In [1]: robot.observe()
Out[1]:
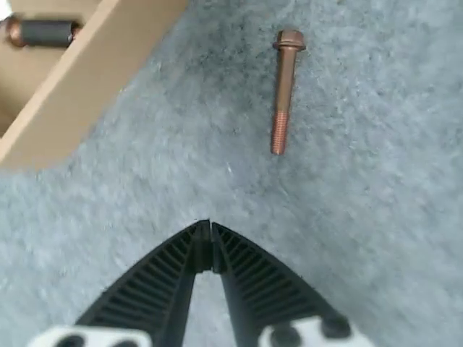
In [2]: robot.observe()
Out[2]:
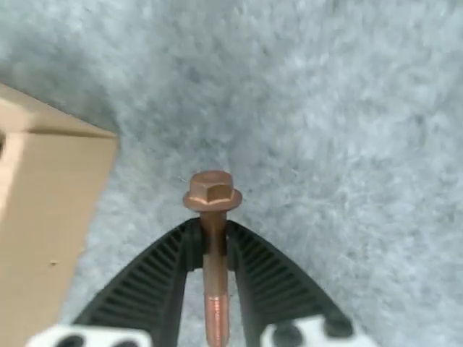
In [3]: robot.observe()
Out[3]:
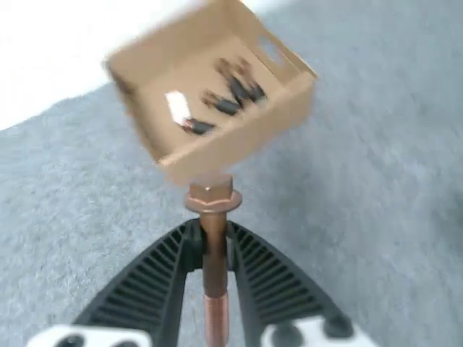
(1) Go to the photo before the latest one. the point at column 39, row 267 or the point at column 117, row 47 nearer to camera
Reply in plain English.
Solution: Of the point at column 39, row 267 and the point at column 117, row 47, the one in front from the camera's view is the point at column 39, row 267.
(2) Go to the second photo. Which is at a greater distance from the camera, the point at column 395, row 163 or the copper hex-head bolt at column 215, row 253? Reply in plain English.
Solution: Checking the point at column 395, row 163 against the copper hex-head bolt at column 215, row 253, the farther from the camera turns out to be the point at column 395, row 163.
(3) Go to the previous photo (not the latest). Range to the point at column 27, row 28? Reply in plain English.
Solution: Along the camera's viewing axis, the point at column 27, row 28 is 18.1 centimetres out.
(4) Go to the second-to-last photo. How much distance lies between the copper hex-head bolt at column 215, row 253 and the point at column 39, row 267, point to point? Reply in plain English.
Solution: The real-world distance between the copper hex-head bolt at column 215, row 253 and the point at column 39, row 267 is approximately 8.8 centimetres.
